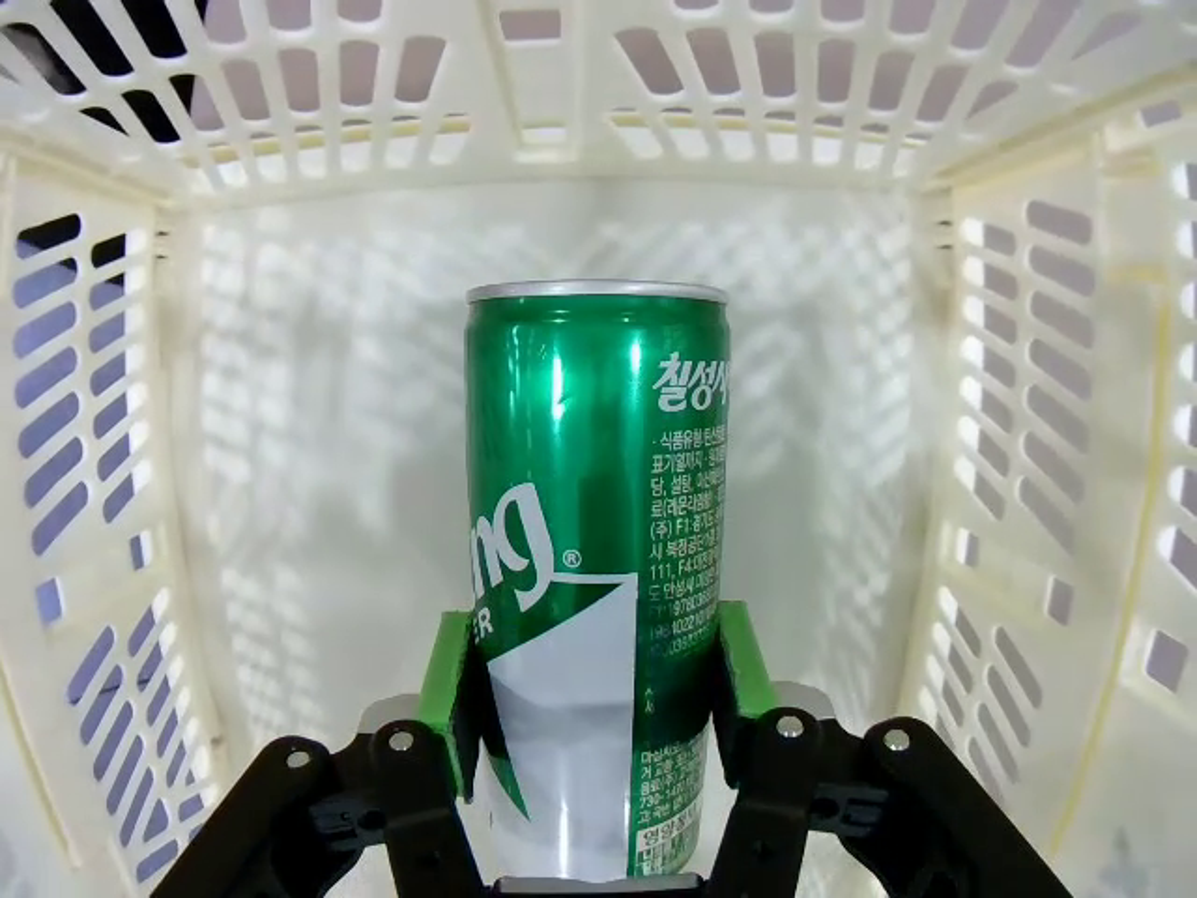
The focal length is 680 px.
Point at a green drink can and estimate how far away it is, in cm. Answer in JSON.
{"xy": [595, 378], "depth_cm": 10.9}
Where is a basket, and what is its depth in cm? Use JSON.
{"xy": [932, 197], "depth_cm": 17.4}
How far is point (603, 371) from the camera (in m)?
0.109
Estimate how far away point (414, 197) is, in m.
0.174
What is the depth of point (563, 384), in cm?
10.9
